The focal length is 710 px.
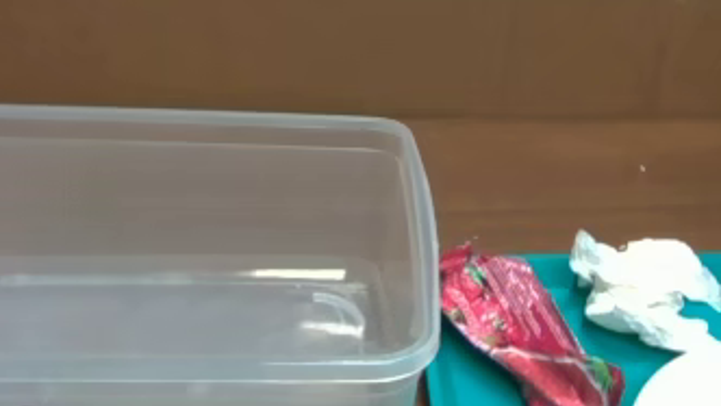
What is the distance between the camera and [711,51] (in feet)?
2.022

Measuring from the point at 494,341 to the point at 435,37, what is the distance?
32.7cm

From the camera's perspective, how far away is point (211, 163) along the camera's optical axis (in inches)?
14.33

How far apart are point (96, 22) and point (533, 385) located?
0.448 meters

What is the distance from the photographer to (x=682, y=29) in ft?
1.984

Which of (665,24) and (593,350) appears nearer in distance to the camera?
(593,350)

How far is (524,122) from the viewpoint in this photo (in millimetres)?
626

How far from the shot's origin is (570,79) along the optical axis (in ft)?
2.037

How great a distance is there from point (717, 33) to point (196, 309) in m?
0.508

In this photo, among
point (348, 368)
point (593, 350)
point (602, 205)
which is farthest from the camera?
point (602, 205)

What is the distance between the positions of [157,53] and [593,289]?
0.399m

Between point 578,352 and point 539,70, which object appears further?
point 539,70

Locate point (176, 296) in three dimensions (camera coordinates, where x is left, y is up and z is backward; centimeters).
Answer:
(10.0, -5.1, -39.1)

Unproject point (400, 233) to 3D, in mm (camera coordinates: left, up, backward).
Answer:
(-18, -14, -316)

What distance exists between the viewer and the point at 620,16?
1.950ft

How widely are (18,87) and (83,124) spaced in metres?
0.292

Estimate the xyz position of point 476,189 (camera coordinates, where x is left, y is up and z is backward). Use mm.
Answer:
(-86, 9, -516)

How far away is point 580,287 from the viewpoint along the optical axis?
15.71 inches

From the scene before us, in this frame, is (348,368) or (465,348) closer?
(348,368)

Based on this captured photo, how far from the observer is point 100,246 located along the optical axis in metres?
0.393

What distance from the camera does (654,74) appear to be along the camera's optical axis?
625 millimetres

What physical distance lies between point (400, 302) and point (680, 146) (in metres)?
0.412

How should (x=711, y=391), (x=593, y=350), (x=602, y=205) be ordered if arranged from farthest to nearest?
(x=602, y=205) > (x=593, y=350) > (x=711, y=391)
